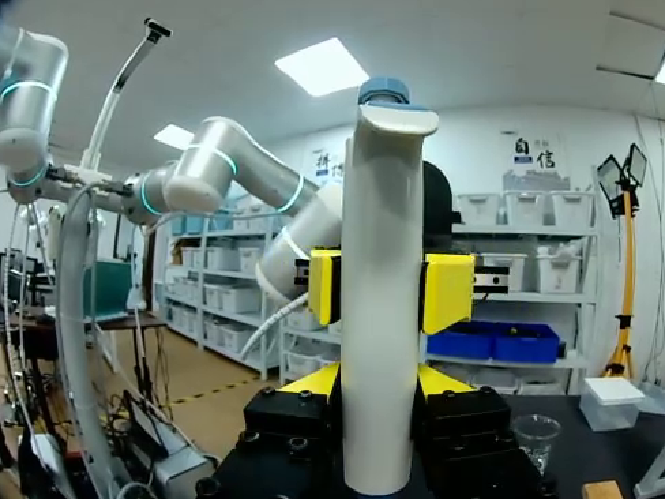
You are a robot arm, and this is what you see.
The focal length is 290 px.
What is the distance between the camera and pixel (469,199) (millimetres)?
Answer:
1741 millimetres
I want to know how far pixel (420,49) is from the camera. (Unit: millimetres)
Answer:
1662 millimetres
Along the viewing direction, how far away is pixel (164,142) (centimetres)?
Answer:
354.9 centimetres
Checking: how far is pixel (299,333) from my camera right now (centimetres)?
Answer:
222.9 centimetres
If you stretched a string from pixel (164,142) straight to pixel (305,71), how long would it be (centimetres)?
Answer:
273.9 centimetres
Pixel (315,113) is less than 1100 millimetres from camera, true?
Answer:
no
